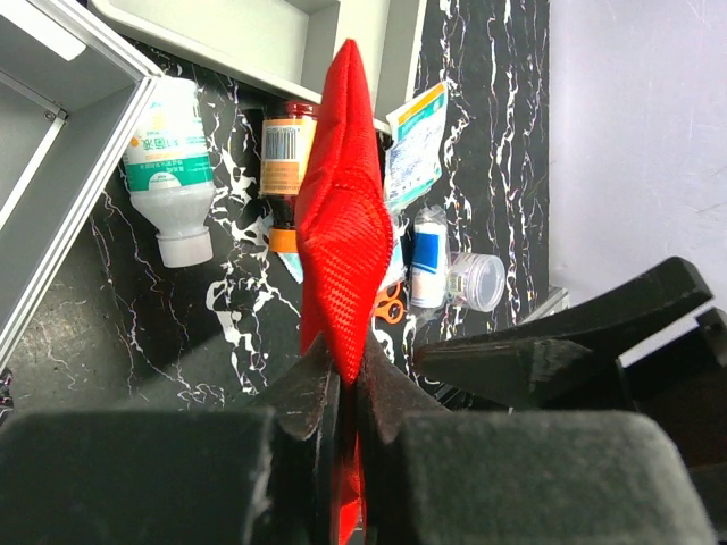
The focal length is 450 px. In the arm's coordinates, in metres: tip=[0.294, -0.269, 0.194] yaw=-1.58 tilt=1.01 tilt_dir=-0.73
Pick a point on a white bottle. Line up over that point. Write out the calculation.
White bottle: pixel (165, 158)
Spot straight below the gripper: (146, 269)
Gap right in the image ≈ -0.003 m
Gap up in the image ≈ 0.064 m
Image right, in the arm's axes = (cos(yaw), sin(yaw)) = (cos(-1.58), sin(-1.58)) = (-0.009, -1.000)
Image up, in the arm's axes = (-sin(yaw), cos(yaw)) = (1.000, -0.009)
Move = gap right × image right + gap up × image up = -0.003 × (-0.009, -1.000) + 0.064 × (1.000, -0.009) = (0.064, 0.002) m
Goal = tip + move = (0.294, -0.269) + (0.064, 0.002) = (0.358, -0.267) m
Length of the move = √(0.064² + 0.002²) = 0.064 m
Lined up already (within 0.02 m)? 0.064 ≥ 0.02, so no
